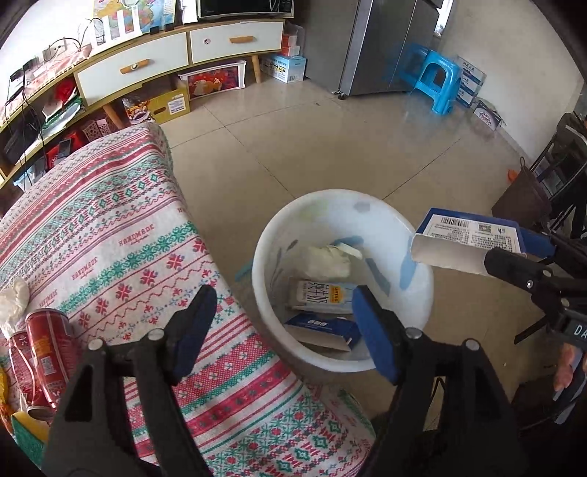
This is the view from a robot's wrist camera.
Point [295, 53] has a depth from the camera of 98.6 cm.
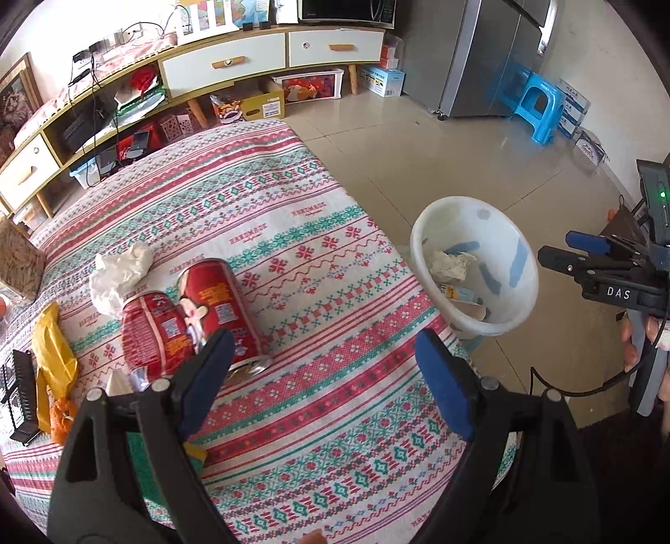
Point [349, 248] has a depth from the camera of 25.2 cm.
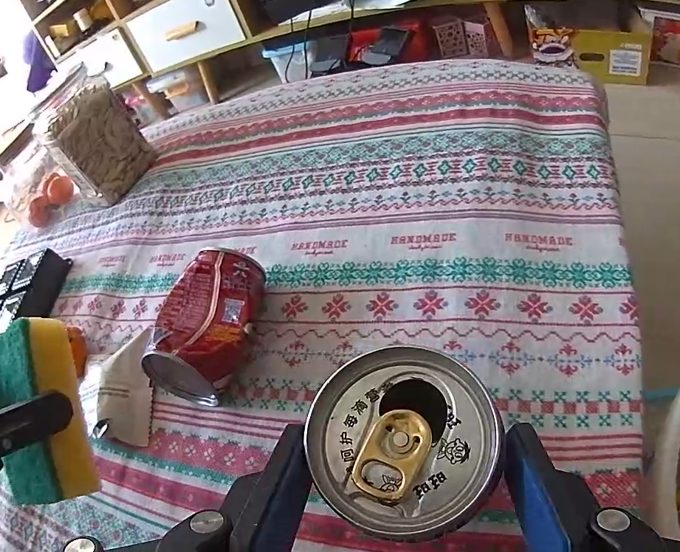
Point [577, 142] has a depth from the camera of 29.8 cm.
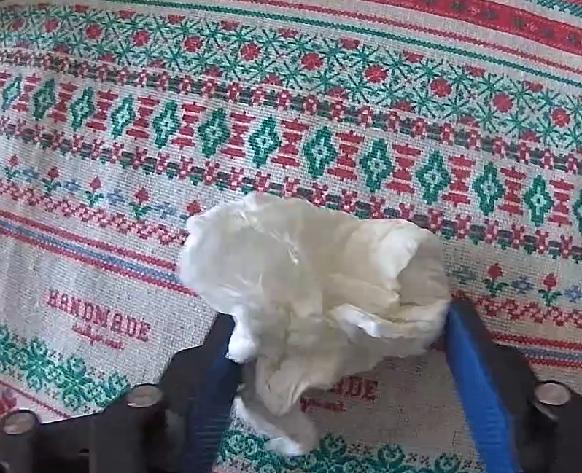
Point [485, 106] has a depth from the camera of 13.0 cm.
